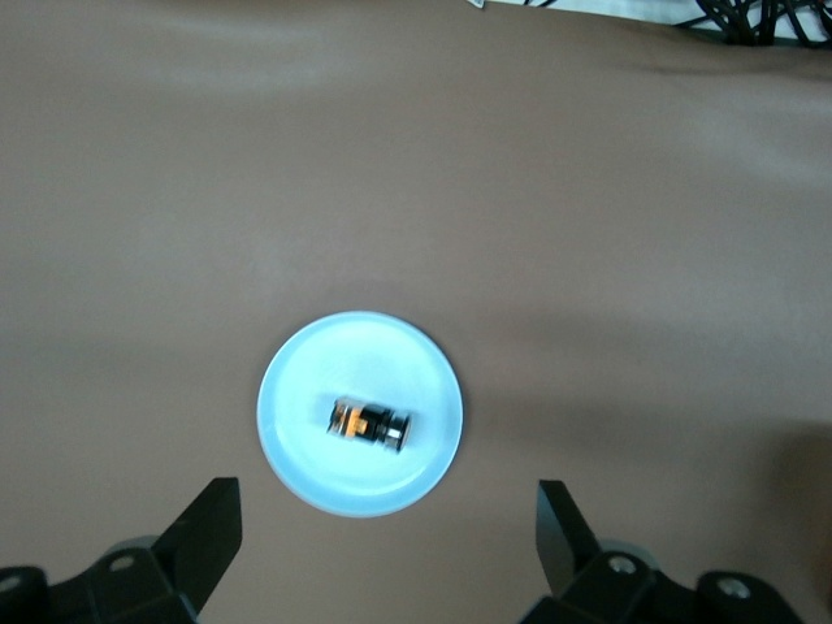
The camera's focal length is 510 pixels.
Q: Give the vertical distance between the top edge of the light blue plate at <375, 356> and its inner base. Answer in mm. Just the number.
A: 13
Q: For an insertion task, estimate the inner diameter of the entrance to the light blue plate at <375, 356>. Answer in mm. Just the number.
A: 178
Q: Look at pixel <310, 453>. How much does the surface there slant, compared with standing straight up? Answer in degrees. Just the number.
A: 86
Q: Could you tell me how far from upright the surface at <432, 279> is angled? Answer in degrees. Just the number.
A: 90
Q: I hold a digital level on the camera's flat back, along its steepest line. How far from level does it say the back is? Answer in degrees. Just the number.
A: 4
